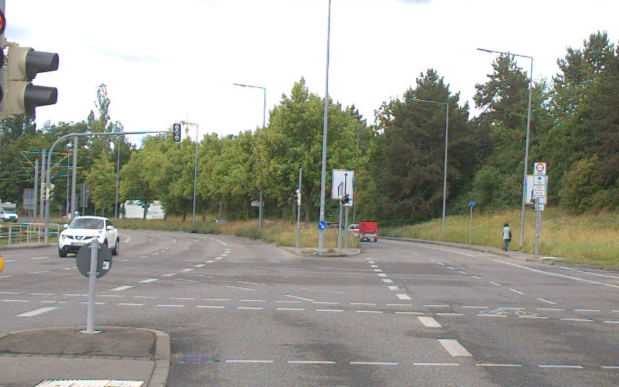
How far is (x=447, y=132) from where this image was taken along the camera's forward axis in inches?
3122

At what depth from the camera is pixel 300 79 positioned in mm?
63893

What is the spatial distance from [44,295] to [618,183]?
57.7 meters

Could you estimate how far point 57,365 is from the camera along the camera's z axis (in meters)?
9.41

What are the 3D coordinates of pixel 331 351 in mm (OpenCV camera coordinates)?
(262, 1760, 10901)

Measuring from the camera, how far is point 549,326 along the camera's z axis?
543 inches

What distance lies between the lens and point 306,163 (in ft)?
200

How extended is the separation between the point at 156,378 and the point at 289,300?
30.4ft

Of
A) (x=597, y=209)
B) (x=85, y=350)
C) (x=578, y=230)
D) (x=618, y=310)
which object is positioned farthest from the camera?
(x=597, y=209)

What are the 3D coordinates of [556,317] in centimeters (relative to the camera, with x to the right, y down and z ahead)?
(406, 194, 1512)

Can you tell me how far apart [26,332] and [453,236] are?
215 ft

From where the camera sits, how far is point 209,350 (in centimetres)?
1096

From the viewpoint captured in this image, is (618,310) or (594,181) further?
(594,181)

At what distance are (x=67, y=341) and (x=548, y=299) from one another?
1155 cm

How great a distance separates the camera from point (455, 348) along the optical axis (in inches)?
442

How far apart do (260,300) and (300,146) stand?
44.5 m

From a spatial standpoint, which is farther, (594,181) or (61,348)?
(594,181)

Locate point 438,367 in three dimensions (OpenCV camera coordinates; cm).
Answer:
(137, 175, 980)

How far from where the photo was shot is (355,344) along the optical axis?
11405 millimetres

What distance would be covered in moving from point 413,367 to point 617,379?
2.08 metres

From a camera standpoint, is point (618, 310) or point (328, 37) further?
point (328, 37)

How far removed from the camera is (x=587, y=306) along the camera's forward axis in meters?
17.8

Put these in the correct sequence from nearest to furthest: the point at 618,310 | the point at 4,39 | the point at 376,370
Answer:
the point at 4,39, the point at 376,370, the point at 618,310
